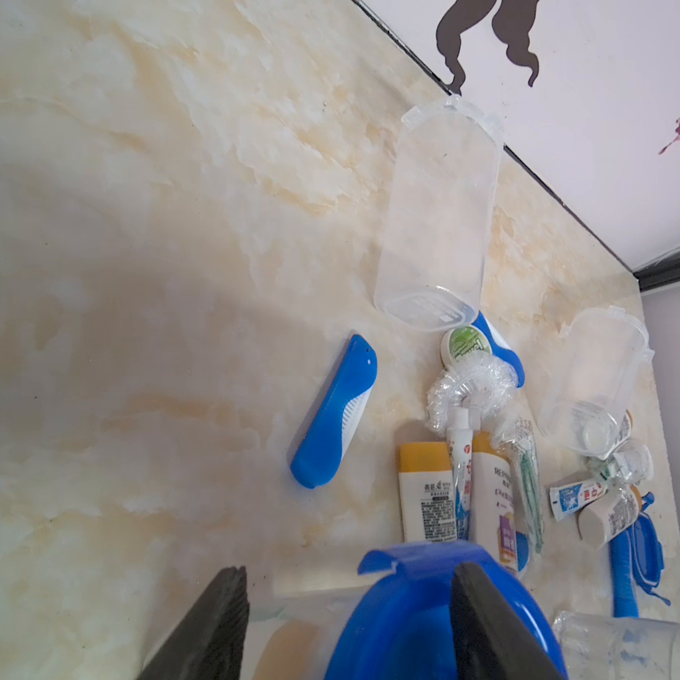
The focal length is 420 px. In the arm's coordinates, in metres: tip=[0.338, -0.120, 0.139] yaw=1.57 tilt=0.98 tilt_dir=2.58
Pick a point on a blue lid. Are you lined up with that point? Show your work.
Blue lid: pixel (388, 657)
Spot straight below the gripper: (344, 590)
Error right in the image: about 0.001 m
Error up in the image: about -0.010 m
Image right, in the arm's axes = (cos(yaw), sin(yaw)) = (cos(1.57), sin(1.57)) = (0.001, 1.000)
Image up, in the arm's axes = (-sin(yaw), cos(yaw)) = (-1.000, 0.001)
Move = error right * image right + error up * image up = 0.001 * (0.001, 1.000) + (-0.010) * (-1.000, 0.001) = (0.010, 0.001) m
Goal = tip + move = (0.338, -0.120) + (0.010, 0.001) = (0.348, -0.119) m
Distance to move = sqrt(0.010^2 + 0.001^2) = 0.010 m
Lined up (within 0.02 m)? 0.010 < 0.02, so yes
